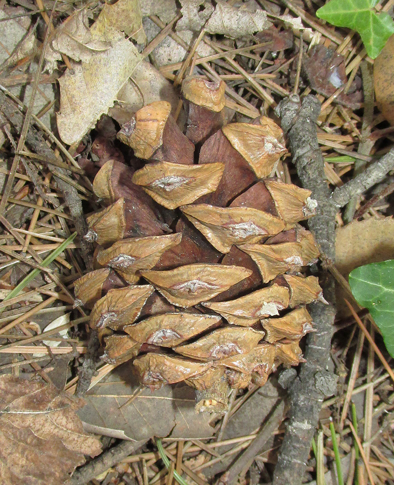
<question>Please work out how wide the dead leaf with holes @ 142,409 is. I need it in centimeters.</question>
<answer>2.1</answer>
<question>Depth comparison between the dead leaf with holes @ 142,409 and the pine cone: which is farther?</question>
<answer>dead leaf with holes</answer>
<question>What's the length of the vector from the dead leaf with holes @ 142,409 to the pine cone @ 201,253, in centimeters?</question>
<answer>5.7</answer>
